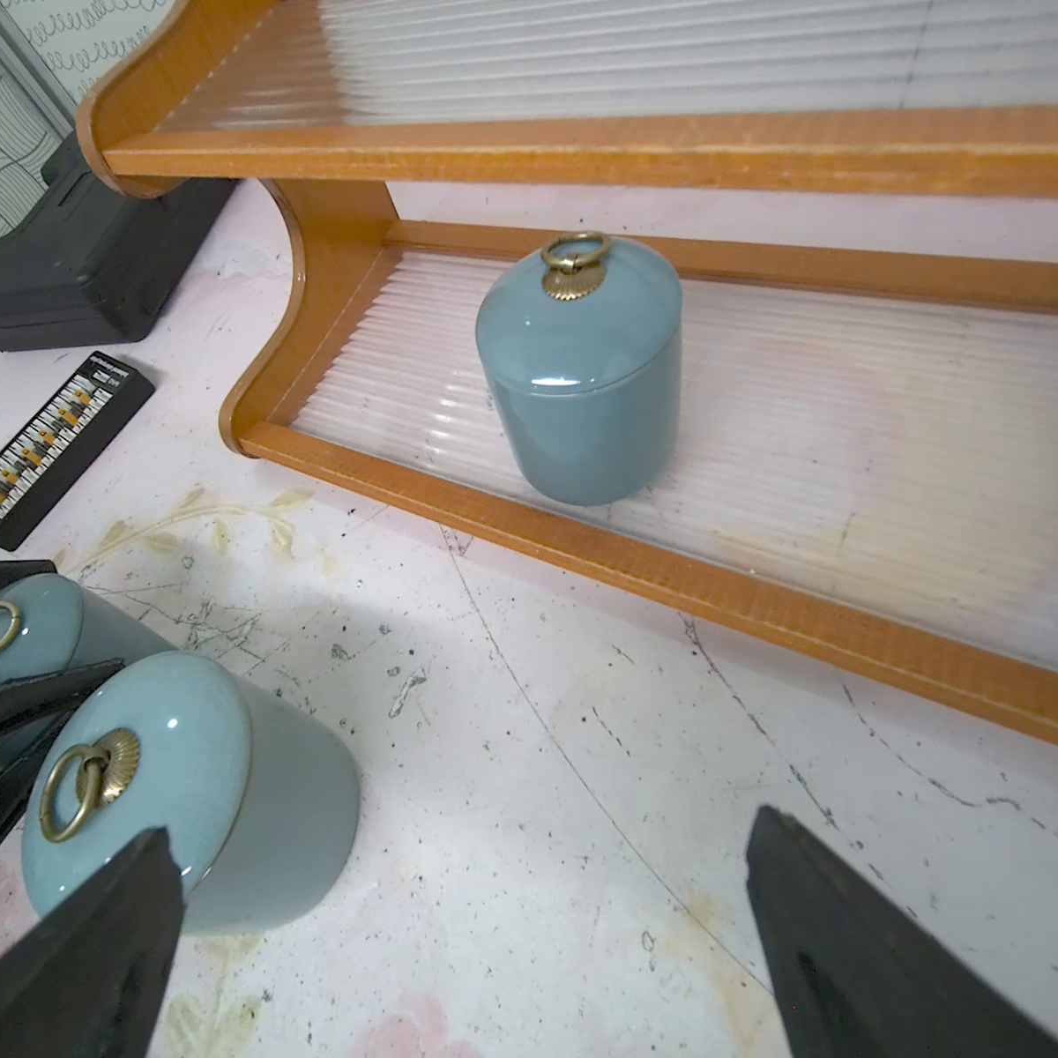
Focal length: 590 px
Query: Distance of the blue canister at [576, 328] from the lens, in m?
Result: 0.201 m
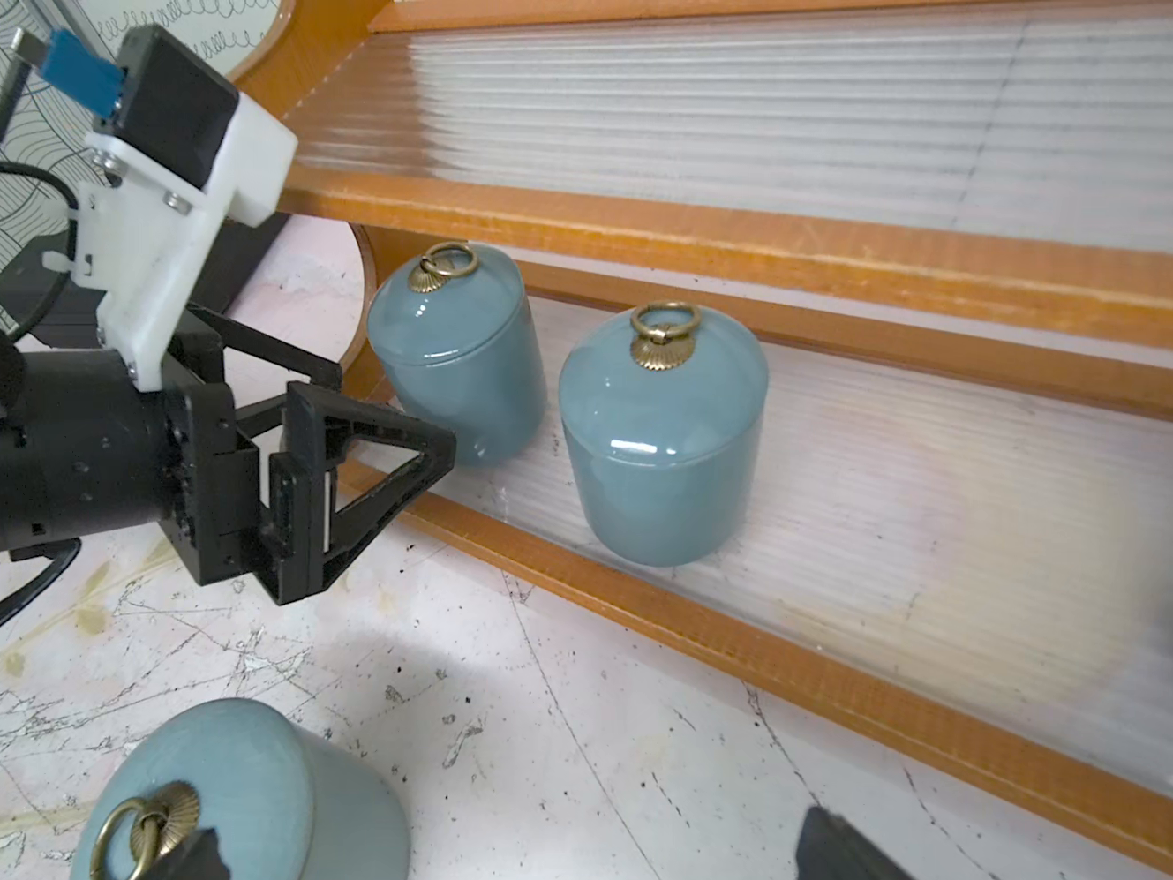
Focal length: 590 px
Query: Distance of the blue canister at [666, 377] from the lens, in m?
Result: 0.203 m
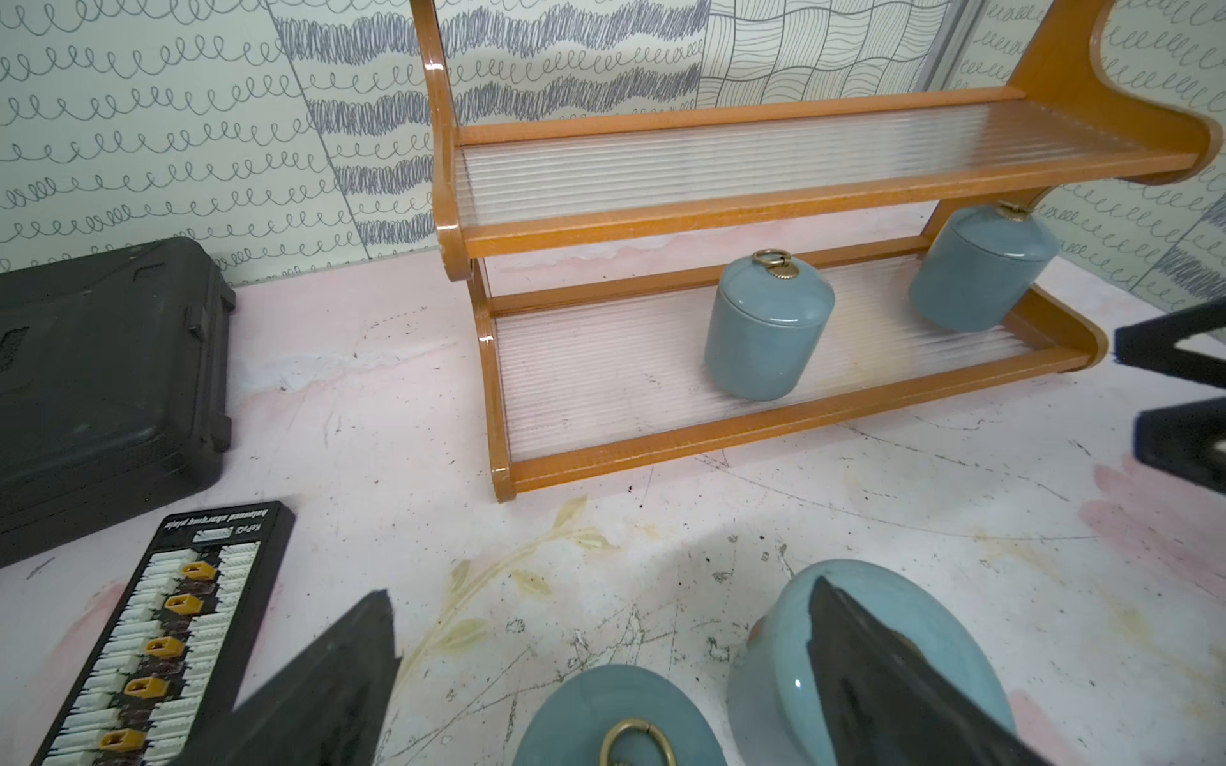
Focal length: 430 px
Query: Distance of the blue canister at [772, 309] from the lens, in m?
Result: 0.273 m
